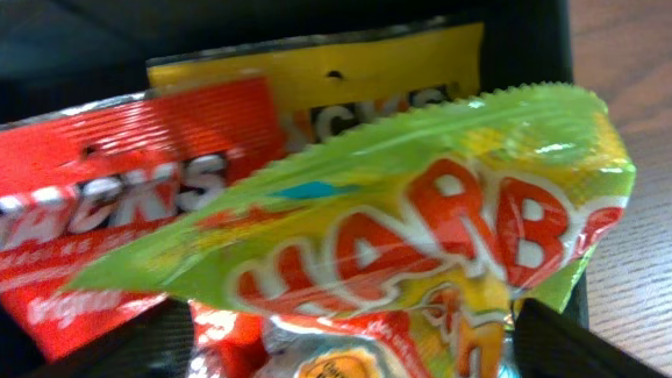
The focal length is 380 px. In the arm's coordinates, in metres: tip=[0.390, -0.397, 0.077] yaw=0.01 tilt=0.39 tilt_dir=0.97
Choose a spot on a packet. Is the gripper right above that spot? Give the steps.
Packet: at (108, 165)
Where the gripper would land: (346, 317)
Error right in the picture ~ -0.067 m
Error up in the picture ~ 0.035 m
Picture right, in the arm's axes = (cos(yaw), sin(yaw)) = (cos(0.01), sin(0.01)) = (1.000, 0.010)
Picture up, in the arm's axes = (-sin(yaw), cos(yaw)) = (-0.010, 1.000)
Move = error right * picture right + error up * picture up = -0.067 * (1.000, 0.010) + 0.035 * (-0.010, 1.000) = (-0.067, 0.034) m
Target = tip + move = (0.390, -0.397) + (-0.067, 0.034) = (0.323, -0.363) m
Length of the move = sqrt((-0.067)**2 + 0.034**2) = 0.075 m
Lined up (within 0.02 m)? 0.075 >= 0.02, so no
